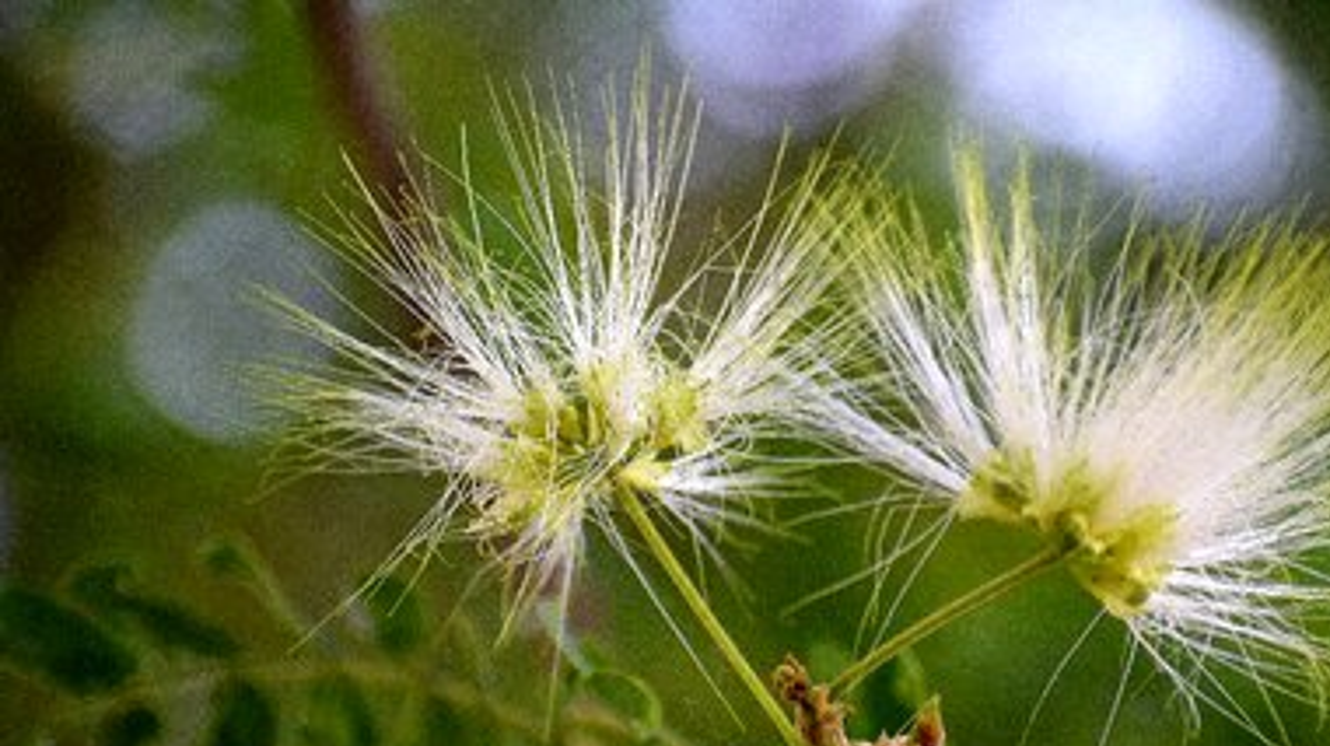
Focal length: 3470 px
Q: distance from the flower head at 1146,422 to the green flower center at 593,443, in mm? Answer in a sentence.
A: Taking depth into account, the flower head at 1146,422 and the green flower center at 593,443 are 56 mm apart.
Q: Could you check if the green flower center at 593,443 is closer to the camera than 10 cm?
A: no
